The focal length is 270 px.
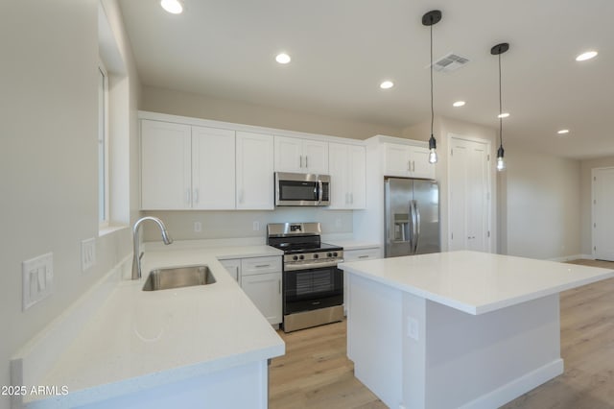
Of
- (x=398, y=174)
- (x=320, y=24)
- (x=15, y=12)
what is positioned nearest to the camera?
(x=15, y=12)

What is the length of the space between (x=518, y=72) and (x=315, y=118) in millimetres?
2353

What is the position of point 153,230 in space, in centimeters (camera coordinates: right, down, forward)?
(-168, 29, 298)

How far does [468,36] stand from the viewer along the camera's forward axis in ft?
7.06

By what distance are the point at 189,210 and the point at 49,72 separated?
2.41 m

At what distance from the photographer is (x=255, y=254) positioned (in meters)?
2.89

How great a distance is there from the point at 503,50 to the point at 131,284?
334cm

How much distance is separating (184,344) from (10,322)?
438 millimetres

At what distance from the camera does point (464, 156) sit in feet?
13.8

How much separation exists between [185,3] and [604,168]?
9848 mm

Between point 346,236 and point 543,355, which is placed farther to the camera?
point 346,236

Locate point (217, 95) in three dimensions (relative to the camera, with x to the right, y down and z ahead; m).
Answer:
(-1.08, -1.31, 3.29)

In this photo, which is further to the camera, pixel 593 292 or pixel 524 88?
pixel 593 292

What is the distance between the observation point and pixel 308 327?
10.0 feet

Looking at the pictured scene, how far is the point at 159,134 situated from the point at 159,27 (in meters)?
1.03

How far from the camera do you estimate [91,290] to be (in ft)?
3.73

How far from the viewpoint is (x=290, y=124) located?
3793 mm

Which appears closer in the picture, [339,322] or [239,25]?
[239,25]

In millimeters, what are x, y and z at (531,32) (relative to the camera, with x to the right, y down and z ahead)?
(1726, -1327, 2102)

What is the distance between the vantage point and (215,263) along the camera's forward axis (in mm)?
2268

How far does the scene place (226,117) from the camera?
340 cm

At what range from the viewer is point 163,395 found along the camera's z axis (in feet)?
2.66

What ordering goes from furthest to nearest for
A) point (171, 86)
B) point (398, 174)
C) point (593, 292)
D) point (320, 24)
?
point (593, 292), point (398, 174), point (171, 86), point (320, 24)
